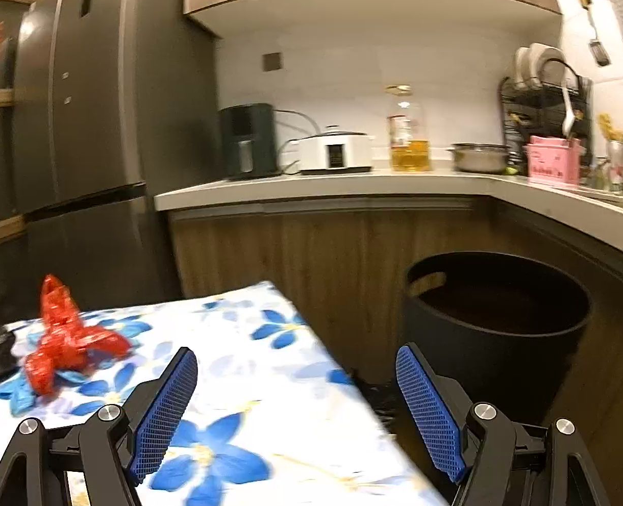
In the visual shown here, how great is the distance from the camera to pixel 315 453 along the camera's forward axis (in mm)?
198

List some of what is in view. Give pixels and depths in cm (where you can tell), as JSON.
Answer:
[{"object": "counter", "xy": [351, 182], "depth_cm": 78.6}, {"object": "red bag", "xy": [61, 343], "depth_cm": 23.9}, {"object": "round dark bin", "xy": [495, 323]}]

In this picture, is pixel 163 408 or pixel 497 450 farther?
pixel 163 408

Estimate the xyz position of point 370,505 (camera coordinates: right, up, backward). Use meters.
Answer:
(0.041, -0.163, -0.150)

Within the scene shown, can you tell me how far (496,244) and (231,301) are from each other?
69.6 cm

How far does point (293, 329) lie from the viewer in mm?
395

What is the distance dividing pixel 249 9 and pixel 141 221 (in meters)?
0.927

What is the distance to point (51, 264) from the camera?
34.70 inches

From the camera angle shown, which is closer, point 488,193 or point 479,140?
point 488,193

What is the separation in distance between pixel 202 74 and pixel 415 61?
0.925 meters

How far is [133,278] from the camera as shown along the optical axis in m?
0.834

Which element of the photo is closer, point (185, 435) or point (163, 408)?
point (163, 408)

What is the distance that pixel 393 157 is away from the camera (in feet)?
3.600

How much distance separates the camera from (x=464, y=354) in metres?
0.222

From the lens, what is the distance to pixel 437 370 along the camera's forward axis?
0.251 m

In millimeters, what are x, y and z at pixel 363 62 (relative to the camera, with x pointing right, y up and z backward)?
(235, 839, -1167)

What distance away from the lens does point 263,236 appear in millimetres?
879

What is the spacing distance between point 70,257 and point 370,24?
1542 millimetres
